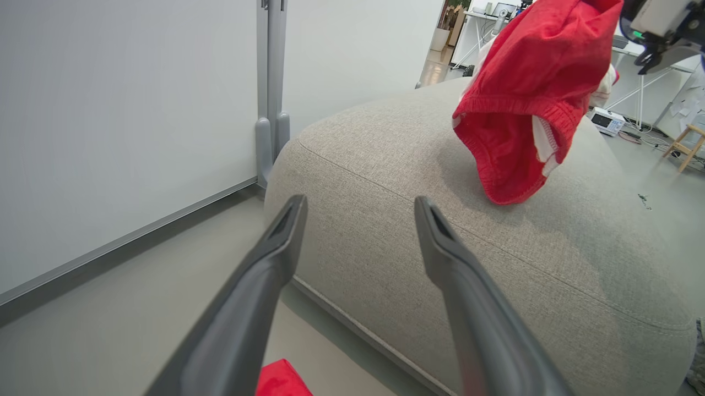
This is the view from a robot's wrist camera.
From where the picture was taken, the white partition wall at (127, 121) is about 15.9 inches away.
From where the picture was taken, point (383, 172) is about 13.0 inches away.
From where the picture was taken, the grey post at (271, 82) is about 24.2 inches away.
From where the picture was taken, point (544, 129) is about 9.0 inches away.
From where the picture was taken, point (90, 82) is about 13.6 inches away.
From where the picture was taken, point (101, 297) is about 17.7 inches away.
